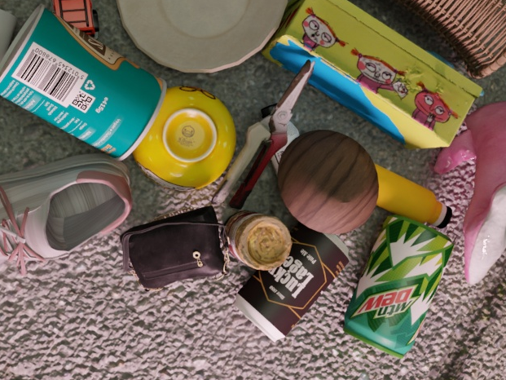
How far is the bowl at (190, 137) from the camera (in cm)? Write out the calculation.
Edges: (213, 95), (164, 186)
Real size ≈ 11.2 cm
Size in pixels = √((213 - 164)² + (186 - 95)²) = 103 px
Focal length ≈ 750 px
Distance = focal length · real size / size in pixels = 750 · 11.2 / 103 = 81.6 cm
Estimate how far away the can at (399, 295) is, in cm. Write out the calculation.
Edges: (423, 224), (373, 346)
Real size ≈ 15.0 cm
Size in pixels = √((423 - 373)² + (346 - 224)²) = 132 px
Distance = focal length · real size / size in pixels = 750 · 15.0 / 132 = 85.2 cm
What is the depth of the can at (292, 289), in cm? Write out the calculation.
Edges: (334, 235), (256, 326)
Real size ≈ 13.2 cm
Size in pixels = √((334 - 256)² + (326 - 235)²) = 120 px
Distance = focal length · real size / size in pixels = 750 · 13.2 / 120 = 82.5 cm
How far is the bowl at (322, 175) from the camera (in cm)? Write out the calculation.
Edges: (328, 129), (328, 233)
Real size ≈ 11.2 cm
Size in pixels = 233 - 129 = 104 px
Distance = focal length · real size / size in pixels = 750 · 11.2 / 104 = 80.8 cm
